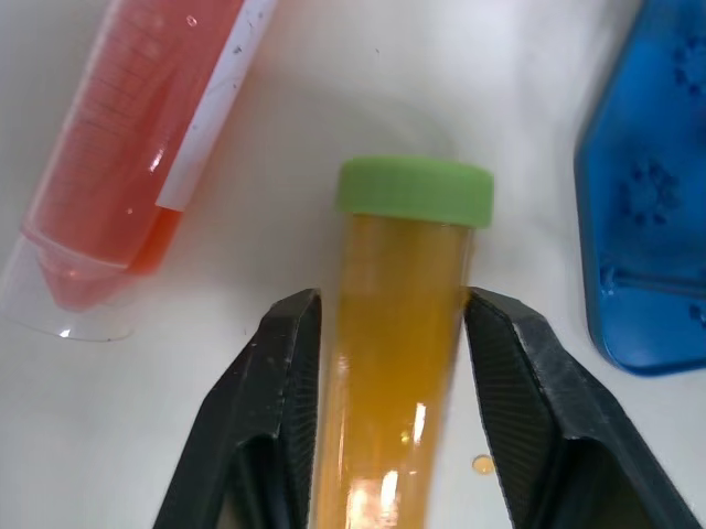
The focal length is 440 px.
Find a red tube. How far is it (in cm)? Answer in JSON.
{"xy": [134, 166], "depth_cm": 8.9}
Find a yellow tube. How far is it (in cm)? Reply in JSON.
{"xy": [393, 364], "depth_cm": 9.7}
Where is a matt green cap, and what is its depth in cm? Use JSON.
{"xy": [416, 192], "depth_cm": 9.1}
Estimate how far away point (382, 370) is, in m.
0.097
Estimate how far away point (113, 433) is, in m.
0.111
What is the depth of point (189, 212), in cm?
10.5
